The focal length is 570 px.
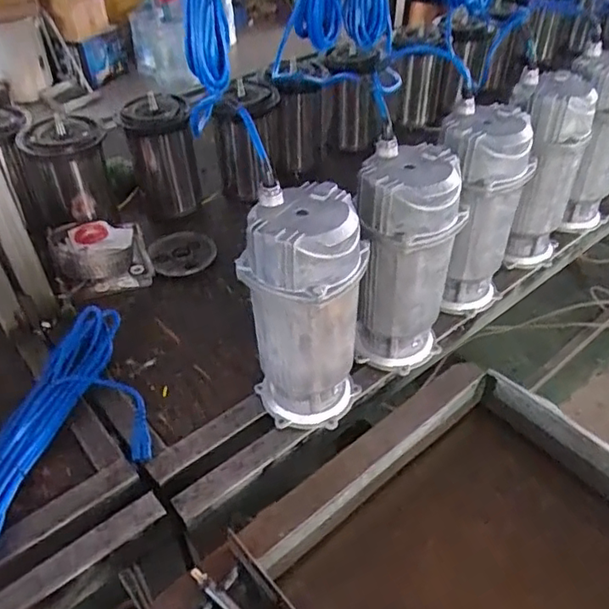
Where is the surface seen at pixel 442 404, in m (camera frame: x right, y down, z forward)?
(0.191, 0.138, 0.791)

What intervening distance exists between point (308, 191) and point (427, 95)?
910 mm

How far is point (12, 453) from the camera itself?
70.6 centimetres

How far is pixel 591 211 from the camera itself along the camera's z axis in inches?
41.66

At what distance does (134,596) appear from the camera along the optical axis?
69.8 centimetres

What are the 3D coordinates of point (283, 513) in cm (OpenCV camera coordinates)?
(-2.4, 24.5, 67.1)

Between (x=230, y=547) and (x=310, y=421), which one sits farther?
(x=310, y=421)

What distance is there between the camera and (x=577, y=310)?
6.311ft

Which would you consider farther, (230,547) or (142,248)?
(142,248)

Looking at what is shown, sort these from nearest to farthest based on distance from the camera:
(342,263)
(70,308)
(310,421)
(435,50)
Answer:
(342,263) < (310,421) < (70,308) < (435,50)

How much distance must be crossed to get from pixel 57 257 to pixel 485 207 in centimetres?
69.7

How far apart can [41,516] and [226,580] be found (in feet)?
0.794

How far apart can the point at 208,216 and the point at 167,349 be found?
43.0 centimetres

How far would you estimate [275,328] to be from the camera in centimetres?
65.6

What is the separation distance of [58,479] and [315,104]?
848mm

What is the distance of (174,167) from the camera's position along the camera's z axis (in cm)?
107.6

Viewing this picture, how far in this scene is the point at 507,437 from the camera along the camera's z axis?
2.751ft

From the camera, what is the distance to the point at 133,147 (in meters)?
1.121

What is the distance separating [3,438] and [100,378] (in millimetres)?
141

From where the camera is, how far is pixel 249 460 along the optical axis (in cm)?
72.1

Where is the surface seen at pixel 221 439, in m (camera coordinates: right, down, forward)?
(-0.108, 0.177, 0.748)

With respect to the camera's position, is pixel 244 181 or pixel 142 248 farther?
pixel 244 181

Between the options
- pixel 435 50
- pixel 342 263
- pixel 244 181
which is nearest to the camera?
pixel 342 263
